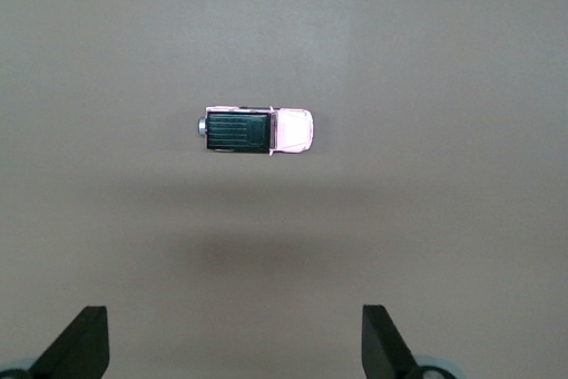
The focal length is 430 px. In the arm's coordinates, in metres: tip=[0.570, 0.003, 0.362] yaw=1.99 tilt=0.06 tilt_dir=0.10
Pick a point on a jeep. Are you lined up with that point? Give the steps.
Jeep: pixel (257, 129)
Going straight down, the gripper lands at: (260, 157)
Error right in the image ~ -0.001 m
Error up in the image ~ 0.040 m
Image right, in the arm's axes = (cos(yaw), sin(yaw)) = (cos(1.99), sin(1.99)) = (-0.407, 0.913)
Image up, in the arm's axes = (-sin(yaw), cos(yaw)) = (-0.913, -0.407)
Move = error right * image right + error up * image up = -0.001 * (-0.407, 0.913) + 0.040 * (-0.913, -0.407) = (-0.036, -0.017) m
New position = tip + move = (0.570, 0.003) + (-0.036, -0.017) = (0.534, -0.014) m
Length of the move = sqrt((-0.036)**2 + (-0.017)**2) = 0.040 m
Lined up (within 0.02 m)? 0.040 >= 0.02, so no
